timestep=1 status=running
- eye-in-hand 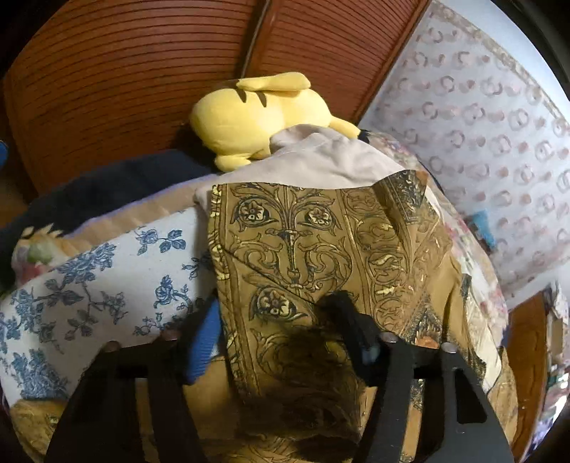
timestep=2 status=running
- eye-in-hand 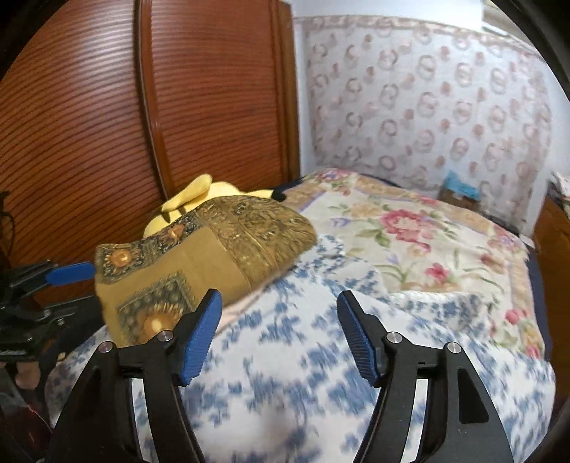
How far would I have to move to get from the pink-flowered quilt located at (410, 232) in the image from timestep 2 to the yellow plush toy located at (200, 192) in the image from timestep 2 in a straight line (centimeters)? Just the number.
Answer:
83.2
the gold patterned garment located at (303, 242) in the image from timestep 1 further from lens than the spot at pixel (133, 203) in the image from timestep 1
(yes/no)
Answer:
No
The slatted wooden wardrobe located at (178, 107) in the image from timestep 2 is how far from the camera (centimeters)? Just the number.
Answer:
62.6
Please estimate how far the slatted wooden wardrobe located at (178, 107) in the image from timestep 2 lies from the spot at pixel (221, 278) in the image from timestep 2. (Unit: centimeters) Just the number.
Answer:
69.3
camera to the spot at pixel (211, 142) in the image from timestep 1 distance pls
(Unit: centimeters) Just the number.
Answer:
45.2
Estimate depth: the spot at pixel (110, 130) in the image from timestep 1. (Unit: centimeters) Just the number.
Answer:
40.6
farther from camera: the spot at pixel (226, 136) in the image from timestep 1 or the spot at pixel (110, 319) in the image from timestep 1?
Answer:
spot at pixel (226, 136) in the image from timestep 1
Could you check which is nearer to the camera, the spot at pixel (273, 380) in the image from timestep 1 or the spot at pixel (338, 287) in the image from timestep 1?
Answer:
spot at pixel (273, 380) in the image from timestep 1
